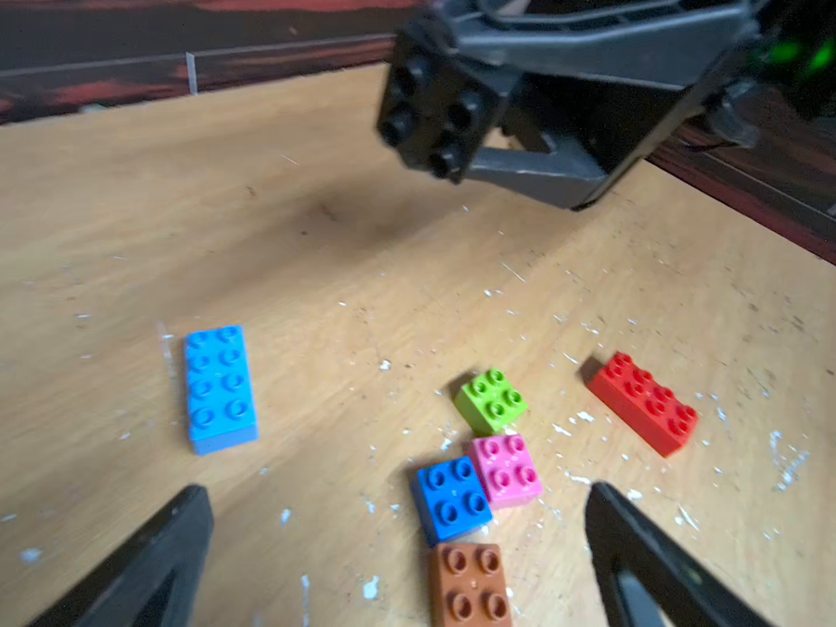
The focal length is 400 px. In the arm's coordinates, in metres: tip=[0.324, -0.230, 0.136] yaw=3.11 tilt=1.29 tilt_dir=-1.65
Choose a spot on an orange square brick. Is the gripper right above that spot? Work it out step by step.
Orange square brick: at (467, 576)
Spot straight below the gripper: (337, 610)
Error right in the picture ≈ 0.057 m
Error up in the picture ≈ 0.011 m
Picture right, in the arm's axes = (cos(yaw), sin(yaw)) = (cos(3.11), sin(3.11)) = (-1.000, 0.032)
Picture up, in the arm's axes = (-sin(yaw), cos(yaw)) = (-0.032, -1.000)
Move = error right · picture right + error up · picture up = 0.057 · (-1.000, 0.032) + 0.011 · (-0.032, -1.000) = (-0.057, -0.009) m
New position = tip + move = (0.324, -0.230) + (-0.057, -0.009) = (0.267, -0.239) m
Distance to move = √((-0.057)² + (-0.009)²) = 0.058 m
Lined up (within 0.02 m)? 0.058 ≥ 0.02, so no
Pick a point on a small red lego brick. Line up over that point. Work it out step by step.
Small red lego brick: at (665, 421)
Spot straight below the gripper: (337, 610)
Error right in the picture ≈ 0.205 m
Error up in the picture ≈ 0.096 m
Picture right, in the arm's axes = (cos(yaw), sin(yaw)) = (cos(3.11), sin(3.11)) = (-1.000, 0.032)
Picture up, in the arm's axes = (-sin(yaw), cos(yaw)) = (-0.032, -1.000)
Move = error right · picture right + error up · picture up = 0.205 · (-1.000, 0.032) + 0.096 · (-0.032, -1.000) = (-0.208, -0.089) m
New position = tip + move = (0.324, -0.230) + (-0.208, -0.089) = (0.116, -0.319) m
Distance to move = √((-0.208)² + (-0.089)²) = 0.226 m
Already lined up (within 0.02 m)? 0.226 ≥ 0.02, so no
